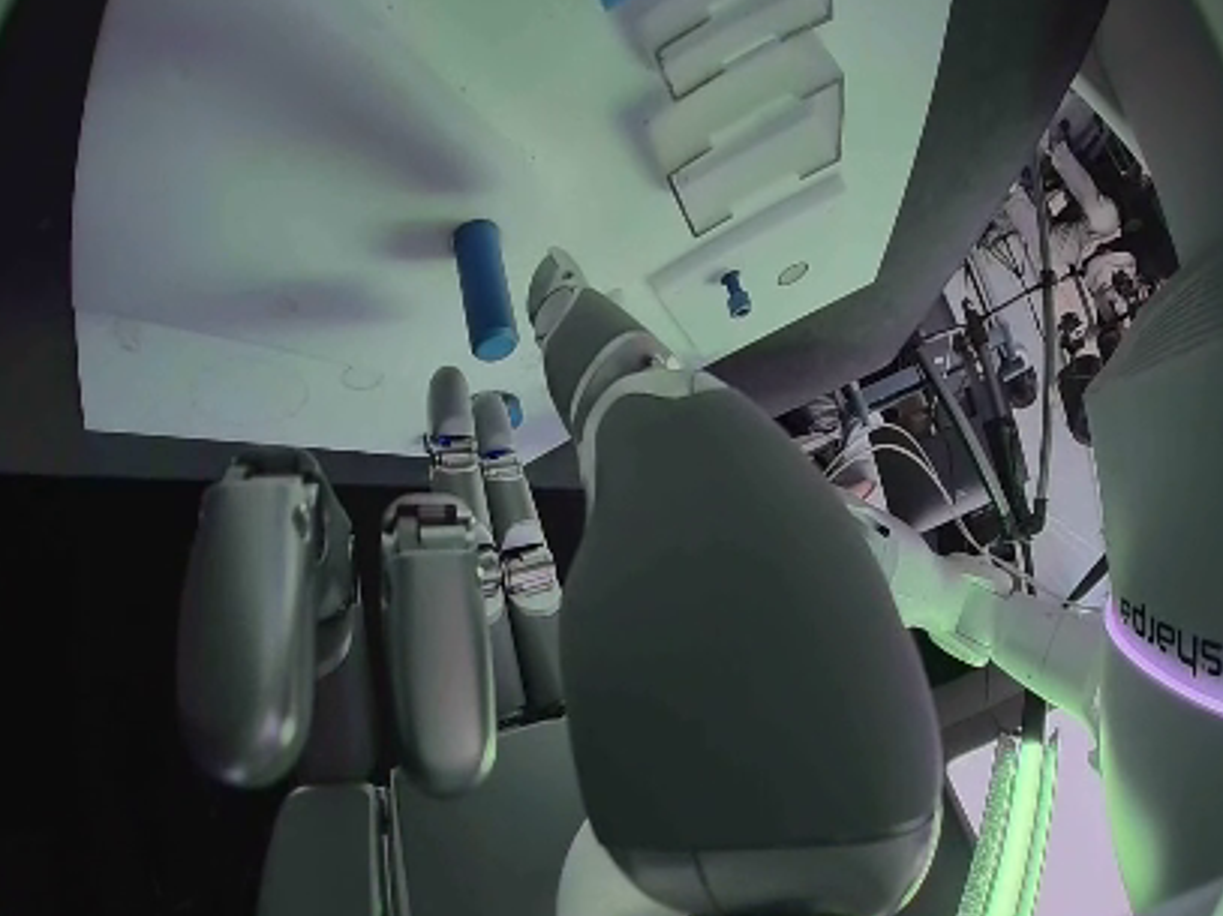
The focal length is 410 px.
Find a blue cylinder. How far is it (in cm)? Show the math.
Location: (479, 241)
Edges: (473, 220), (496, 359)
Span in the image = sqrt((496 - 473)^2 + (359 - 220)^2) = 141 px
True span: about 4.5 cm
Depth = focal length * true span / span in the image = 410 * 4.5 / 141 = 13.1 cm
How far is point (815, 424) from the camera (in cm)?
162.8
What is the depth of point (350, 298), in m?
0.141
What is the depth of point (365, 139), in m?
0.090
